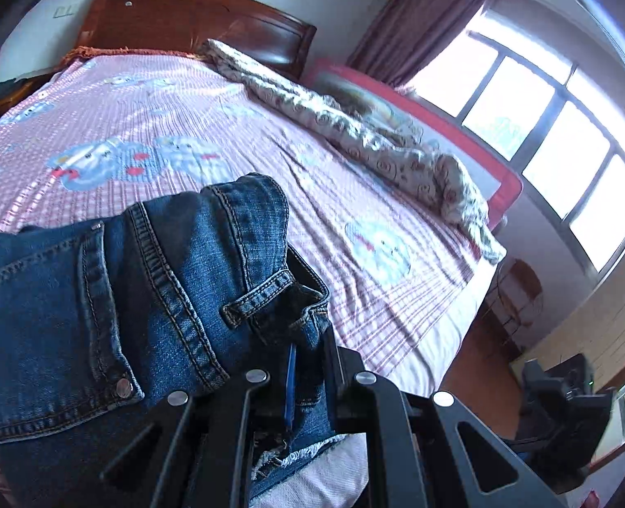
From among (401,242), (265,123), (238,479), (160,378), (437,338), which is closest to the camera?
(238,479)

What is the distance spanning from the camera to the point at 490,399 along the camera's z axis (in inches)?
44.93

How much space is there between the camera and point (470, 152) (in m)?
1.114

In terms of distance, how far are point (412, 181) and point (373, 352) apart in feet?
2.088

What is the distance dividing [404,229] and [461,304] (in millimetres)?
183

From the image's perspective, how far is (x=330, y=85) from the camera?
5.397ft

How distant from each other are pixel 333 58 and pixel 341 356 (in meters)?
2.659

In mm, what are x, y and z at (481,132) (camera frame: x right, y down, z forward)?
(1341, -988, 1515)

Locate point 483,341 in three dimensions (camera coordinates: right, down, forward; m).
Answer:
(1.323, 0.649, 1.529)

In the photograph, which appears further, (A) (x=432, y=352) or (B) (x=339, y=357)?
(A) (x=432, y=352)

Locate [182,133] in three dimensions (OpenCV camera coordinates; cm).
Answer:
(-21.6, -20.7, 35.0)

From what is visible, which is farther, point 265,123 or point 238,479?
point 265,123

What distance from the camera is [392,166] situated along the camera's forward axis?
0.709 metres

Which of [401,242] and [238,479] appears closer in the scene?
[238,479]

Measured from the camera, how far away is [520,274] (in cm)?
147.4

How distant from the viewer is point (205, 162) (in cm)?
31.6

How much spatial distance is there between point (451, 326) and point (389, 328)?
14.9 centimetres

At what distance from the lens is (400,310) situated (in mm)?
283

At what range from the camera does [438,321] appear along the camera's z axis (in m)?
0.313

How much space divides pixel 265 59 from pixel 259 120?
1.494m

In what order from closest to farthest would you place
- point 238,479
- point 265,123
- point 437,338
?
point 238,479
point 437,338
point 265,123

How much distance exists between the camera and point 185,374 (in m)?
0.087

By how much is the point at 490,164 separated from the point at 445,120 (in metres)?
0.363
